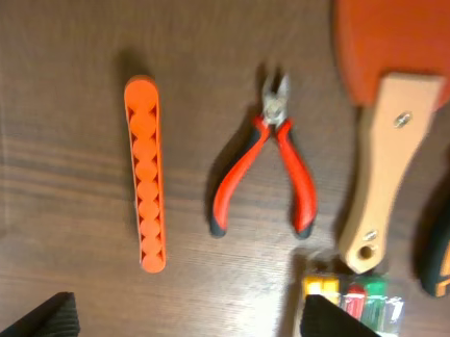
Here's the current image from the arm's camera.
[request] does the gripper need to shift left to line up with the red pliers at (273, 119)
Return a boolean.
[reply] false
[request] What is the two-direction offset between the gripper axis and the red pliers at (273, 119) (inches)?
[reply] 2.1in to the right, 0.9in up
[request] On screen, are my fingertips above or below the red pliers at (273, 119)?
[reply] below
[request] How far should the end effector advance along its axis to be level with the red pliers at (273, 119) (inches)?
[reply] 5.2in
